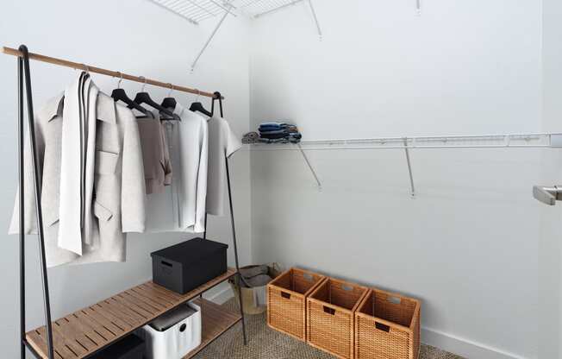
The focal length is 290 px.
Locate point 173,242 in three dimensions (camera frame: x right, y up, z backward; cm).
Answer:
(-74, -43, -202)

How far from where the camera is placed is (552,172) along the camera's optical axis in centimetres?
143

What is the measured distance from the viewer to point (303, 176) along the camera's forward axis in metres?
2.26

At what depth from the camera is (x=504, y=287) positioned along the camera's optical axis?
1.62 meters

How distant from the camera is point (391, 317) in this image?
1892mm

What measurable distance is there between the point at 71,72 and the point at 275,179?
149 centimetres

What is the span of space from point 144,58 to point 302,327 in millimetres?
1960

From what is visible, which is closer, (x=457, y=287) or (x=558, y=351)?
(x=558, y=351)

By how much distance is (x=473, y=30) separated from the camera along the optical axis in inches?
62.8

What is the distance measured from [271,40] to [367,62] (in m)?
0.86

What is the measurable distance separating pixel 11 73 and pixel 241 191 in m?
1.60

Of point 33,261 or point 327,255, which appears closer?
point 33,261

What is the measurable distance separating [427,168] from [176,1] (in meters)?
1.80

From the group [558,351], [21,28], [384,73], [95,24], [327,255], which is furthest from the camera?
[327,255]

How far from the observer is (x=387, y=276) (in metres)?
1.98

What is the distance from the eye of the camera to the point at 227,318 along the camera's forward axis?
6.01 ft

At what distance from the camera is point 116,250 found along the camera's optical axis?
3.89 feet

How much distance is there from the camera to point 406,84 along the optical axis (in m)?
1.80

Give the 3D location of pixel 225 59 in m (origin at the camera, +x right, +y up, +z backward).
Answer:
(-0.44, 0.95, -2.30)

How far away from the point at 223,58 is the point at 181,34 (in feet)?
1.27

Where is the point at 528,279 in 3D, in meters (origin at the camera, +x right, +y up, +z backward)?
(1.32, -0.53, -1.55)

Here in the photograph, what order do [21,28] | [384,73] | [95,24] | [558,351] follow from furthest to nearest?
[384,73], [95,24], [21,28], [558,351]

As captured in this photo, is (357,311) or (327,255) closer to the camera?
(357,311)
